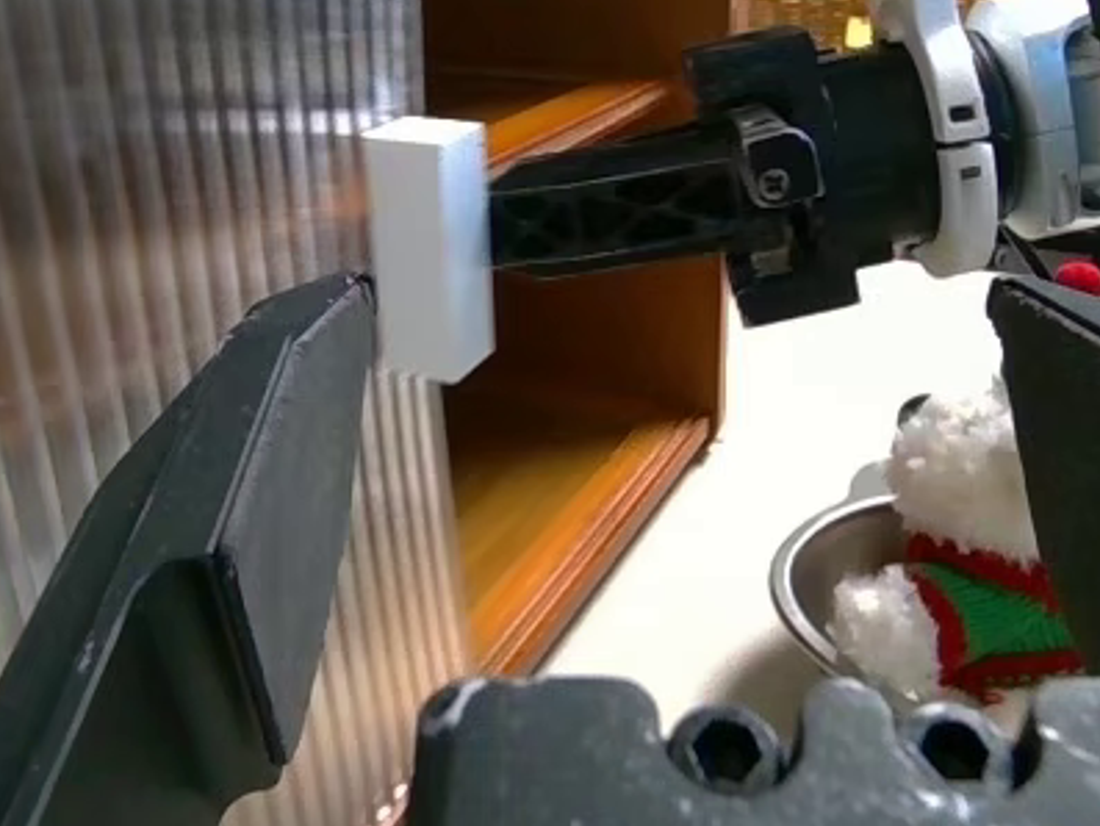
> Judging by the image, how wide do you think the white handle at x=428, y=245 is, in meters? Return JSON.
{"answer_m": 0.023}
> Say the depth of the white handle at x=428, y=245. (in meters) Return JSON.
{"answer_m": 0.213}
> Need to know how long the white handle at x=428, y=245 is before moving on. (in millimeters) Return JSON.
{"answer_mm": 53}
